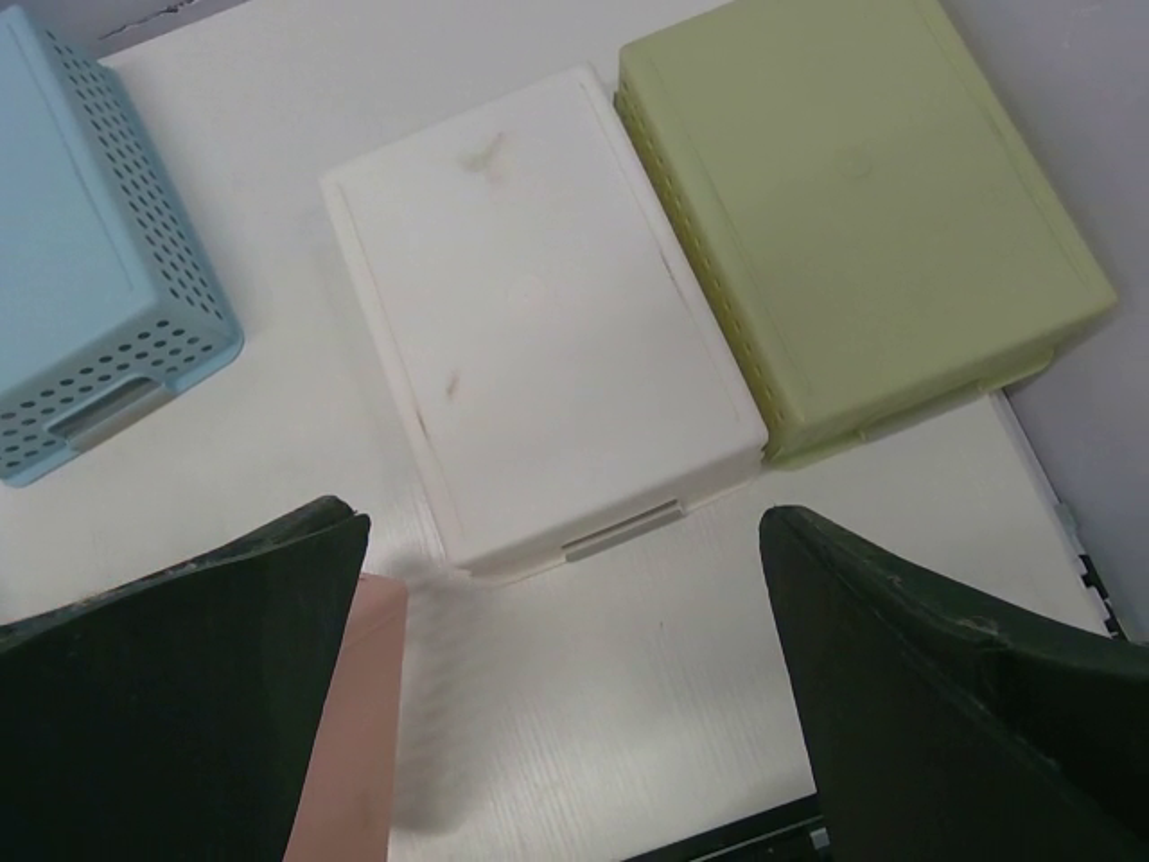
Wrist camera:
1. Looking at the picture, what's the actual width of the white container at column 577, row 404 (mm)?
187 mm
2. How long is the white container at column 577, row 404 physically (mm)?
287 mm
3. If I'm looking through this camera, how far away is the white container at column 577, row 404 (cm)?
39.9 cm
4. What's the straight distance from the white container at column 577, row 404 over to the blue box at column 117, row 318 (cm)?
29.4 cm
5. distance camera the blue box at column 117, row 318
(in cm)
43.5 cm
